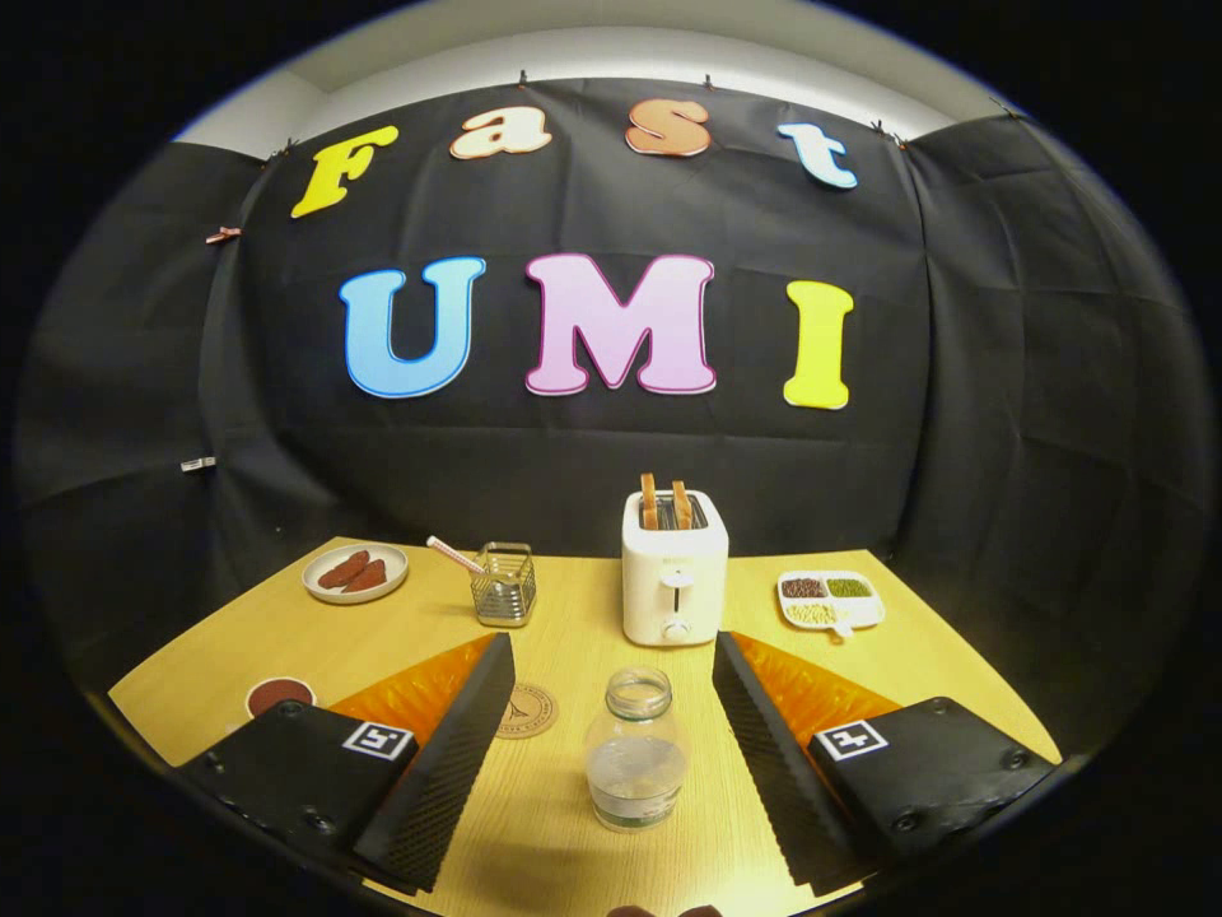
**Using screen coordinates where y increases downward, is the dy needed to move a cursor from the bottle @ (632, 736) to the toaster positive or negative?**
negative

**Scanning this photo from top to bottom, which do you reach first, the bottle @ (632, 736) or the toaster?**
the toaster

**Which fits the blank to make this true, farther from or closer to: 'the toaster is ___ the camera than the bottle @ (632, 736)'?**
farther from

